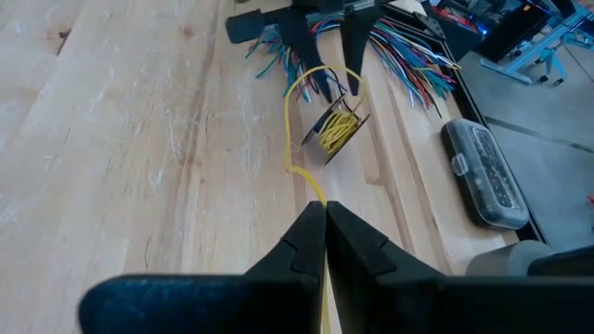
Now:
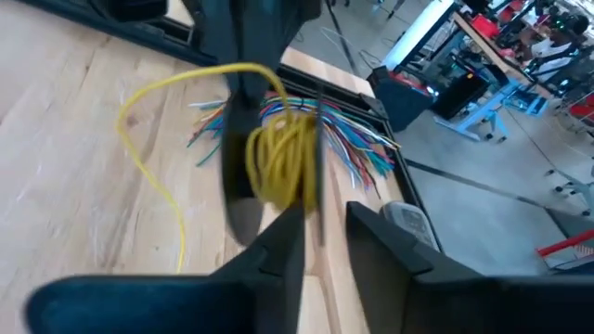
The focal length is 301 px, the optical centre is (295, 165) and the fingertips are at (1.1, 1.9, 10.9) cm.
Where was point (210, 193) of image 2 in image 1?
[272, 103]
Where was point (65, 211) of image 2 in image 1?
[141, 111]
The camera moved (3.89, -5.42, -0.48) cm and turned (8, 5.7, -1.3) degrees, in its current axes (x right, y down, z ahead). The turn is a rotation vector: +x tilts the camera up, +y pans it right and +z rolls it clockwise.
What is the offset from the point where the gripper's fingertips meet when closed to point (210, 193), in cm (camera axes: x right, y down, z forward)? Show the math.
In image 1: (272, 103)
Lens distortion: small
Corrected for the turn = (272, 103) rotated by (-8, -5.7, 1.3) degrees = (243, 145)
Parallax in y = 145 − 193 = -48 px
Pixels from centre = 145 − 165 = -20 px
Depth = (focal length × move down − pixels from centre × move ahead) / parallax = (301 × (-5.42) − (-20) × (-0.48)) / (-48) = (-1631.42 − 9.6) / (-48) = -1641.02 / (-48) = 34.2 cm
Right of the camera = (x − centre x) × depth / focal length = (210 − 295) × 34.2 / 301 = -9.7 cm
Down from the camera = (y − centre y) × depth / focal length = (193 − 165) × 34.2 / 301 = 3.2 cm
From the fingertips = (right, down, depth) − fingertips = (-9.7, 3.2, 34.2) − (1.1, 1.9, 10.9) = (-10.8, 1.3, 23.3) cm
Would closing now pinch that exact spot? no
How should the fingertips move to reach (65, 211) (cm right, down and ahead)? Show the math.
In image 1: (141, 111)
Lens distortion: small
Corrected for the turn = (141, 111) rotated by (-8, -5.7, 1.3) degrees = (105, 148)
Parallax in y = 148 − 211 = -63 px
Pixels from centre = 148 − 165 = -17 px
Depth = (focal length × move down − pixels from centre × move ahead) / parallax = (301 × (-5.42) − (-17) × (-0.48)) / (-63) = (-1631.42 − 8.16) / (-63) = -1639.58 / (-63) = 26.0 cm
Right of the camera ≈ -20.1 cm
Down from the camera ≈ 4.0 cm
From the fingertips = (right, down, depth) − fingertips = (-20.1, 4.0, 26.0) − (1.1, 1.9, 10.9) = (-21.2, 2.1, 15.1) cm
Would closing now pinch that exact spot? no
